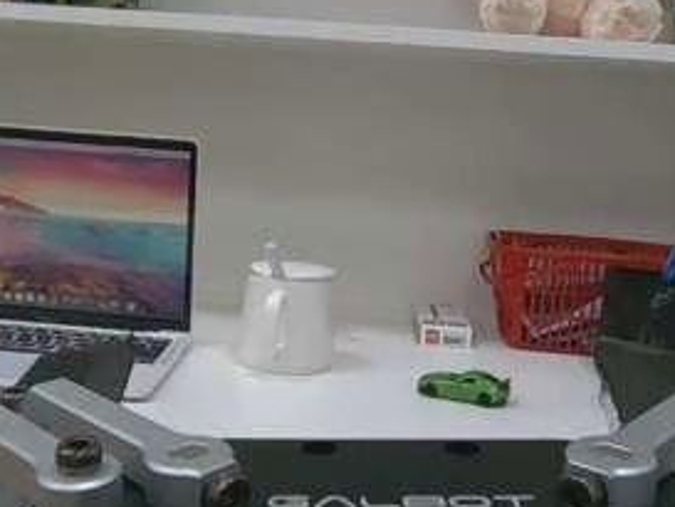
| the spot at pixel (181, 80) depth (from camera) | 1.262 m |
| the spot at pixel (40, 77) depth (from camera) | 1.279 m |
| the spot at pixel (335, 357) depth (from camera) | 1.022 m |
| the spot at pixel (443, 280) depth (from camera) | 1.271 m |
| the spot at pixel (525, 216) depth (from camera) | 1.252 m |
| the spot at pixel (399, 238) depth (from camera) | 1.268 m |
